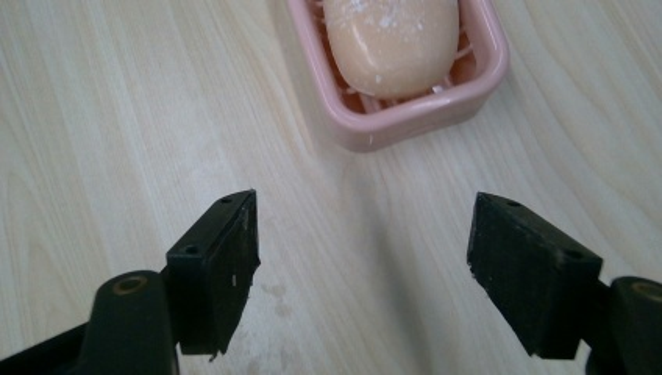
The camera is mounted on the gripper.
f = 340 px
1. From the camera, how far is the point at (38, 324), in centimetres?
Maybe 18.0 centimetres.
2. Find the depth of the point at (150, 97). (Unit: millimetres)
Estimated at 189 millimetres.
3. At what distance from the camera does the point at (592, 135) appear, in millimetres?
Around 167 millimetres.
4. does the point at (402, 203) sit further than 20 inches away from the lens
nope
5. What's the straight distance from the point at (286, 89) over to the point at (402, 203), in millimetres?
Somewhere around 86 millimetres.
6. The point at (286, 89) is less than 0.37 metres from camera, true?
yep
